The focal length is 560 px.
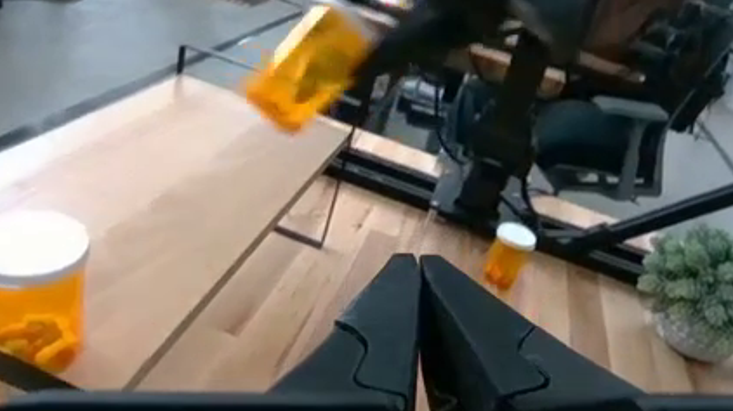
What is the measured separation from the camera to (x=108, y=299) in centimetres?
31.7

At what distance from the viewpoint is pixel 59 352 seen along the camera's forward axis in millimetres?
262

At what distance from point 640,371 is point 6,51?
10.496 ft

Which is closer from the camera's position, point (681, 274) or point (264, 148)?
point (264, 148)

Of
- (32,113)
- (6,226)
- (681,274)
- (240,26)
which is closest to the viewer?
(6,226)

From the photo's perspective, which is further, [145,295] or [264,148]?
[264,148]

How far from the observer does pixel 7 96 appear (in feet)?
8.08

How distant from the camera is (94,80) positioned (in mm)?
2785

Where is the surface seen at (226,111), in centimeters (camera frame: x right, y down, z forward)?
(-13.8, -9.3, 55.6)

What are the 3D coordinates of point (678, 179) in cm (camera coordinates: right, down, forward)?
(183.0, -15.3, 325.2)

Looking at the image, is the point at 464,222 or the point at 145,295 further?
the point at 464,222

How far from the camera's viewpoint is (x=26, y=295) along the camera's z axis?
233 mm

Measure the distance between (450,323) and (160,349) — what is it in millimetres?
261

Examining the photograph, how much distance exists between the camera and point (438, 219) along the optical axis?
30.26 inches

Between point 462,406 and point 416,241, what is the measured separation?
0.64m

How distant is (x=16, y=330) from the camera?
9.56 inches

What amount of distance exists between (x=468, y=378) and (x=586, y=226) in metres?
0.80

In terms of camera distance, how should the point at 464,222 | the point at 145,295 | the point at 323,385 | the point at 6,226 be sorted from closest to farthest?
the point at 323,385 → the point at 6,226 → the point at 145,295 → the point at 464,222

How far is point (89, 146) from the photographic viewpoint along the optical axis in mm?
442

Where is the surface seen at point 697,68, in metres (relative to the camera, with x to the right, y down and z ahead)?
(0.950, -0.394, 1.576)

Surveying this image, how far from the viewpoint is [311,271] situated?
61.6cm

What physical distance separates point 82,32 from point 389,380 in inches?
147.78

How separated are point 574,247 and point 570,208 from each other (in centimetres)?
12.3
